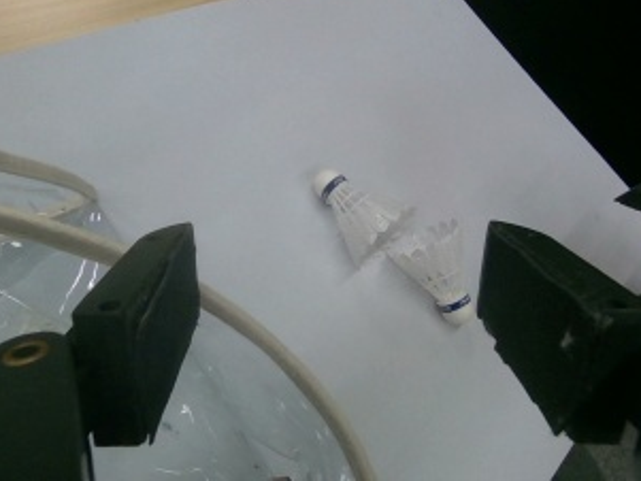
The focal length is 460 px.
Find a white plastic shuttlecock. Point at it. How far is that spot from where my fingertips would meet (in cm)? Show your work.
Where the fingertips would meet: pixel (333, 256), depth ~ 11.4 cm
White plastic shuttlecock: pixel (424, 252), depth ~ 34.4 cm
Forward = object depth - fingertip depth = 34.4 - 11.4 = 23.0 cm
Right of the fingertips ~ 8.8 cm
Down from the fingertips ~ 1.2 cm
Total distance = sqrt(forward**2 + right**2 + down**2) = sqrt(23.0**2 + 8.8**2 + 1.2**2) = 24.7 cm
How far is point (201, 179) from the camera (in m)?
0.35
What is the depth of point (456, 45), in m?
0.53
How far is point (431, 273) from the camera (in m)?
0.35
